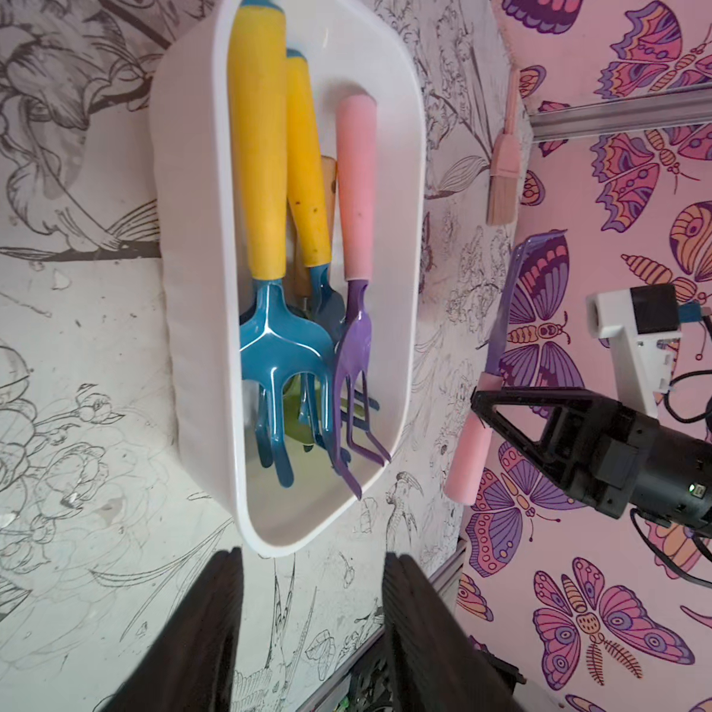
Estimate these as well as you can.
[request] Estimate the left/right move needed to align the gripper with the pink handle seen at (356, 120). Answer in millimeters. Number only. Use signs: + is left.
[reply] -24
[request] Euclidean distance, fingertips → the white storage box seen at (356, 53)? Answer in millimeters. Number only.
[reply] 229
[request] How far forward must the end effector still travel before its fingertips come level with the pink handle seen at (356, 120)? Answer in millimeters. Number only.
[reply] 207
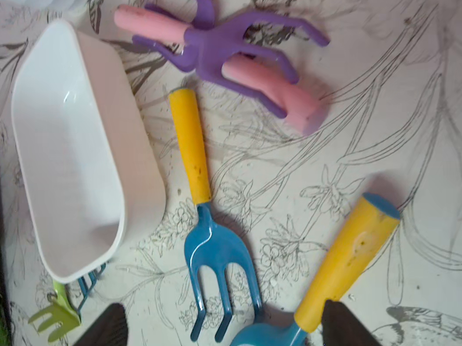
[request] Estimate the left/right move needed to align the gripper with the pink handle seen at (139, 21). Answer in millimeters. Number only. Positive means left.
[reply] +84
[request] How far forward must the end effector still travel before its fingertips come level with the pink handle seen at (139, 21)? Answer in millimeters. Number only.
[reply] 246
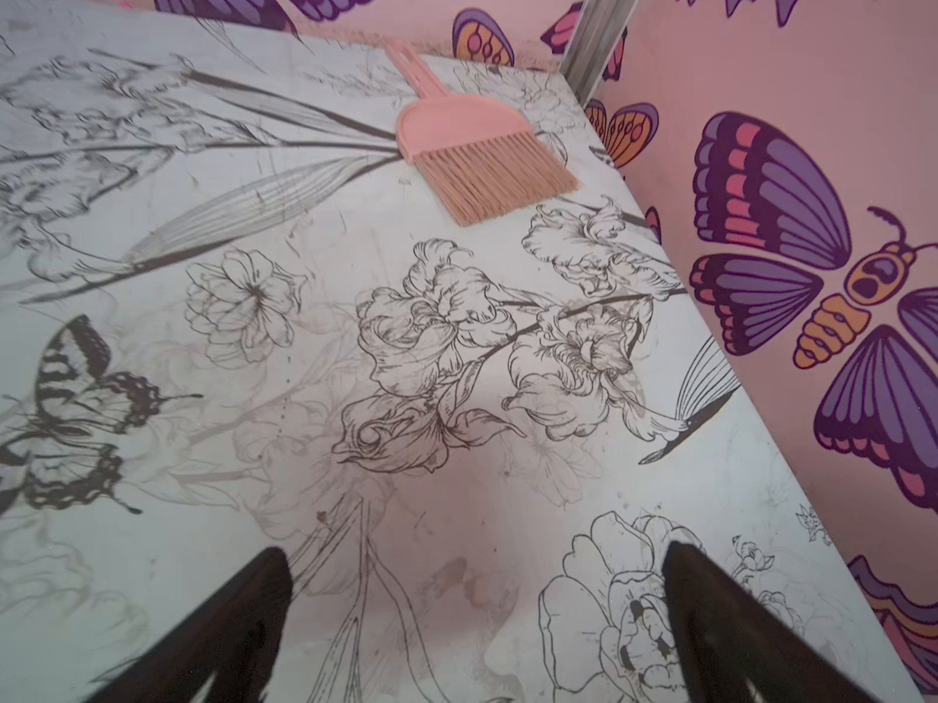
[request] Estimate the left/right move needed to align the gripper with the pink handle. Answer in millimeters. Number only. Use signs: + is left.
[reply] +60
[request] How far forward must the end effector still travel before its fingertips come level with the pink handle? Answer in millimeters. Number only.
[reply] 337
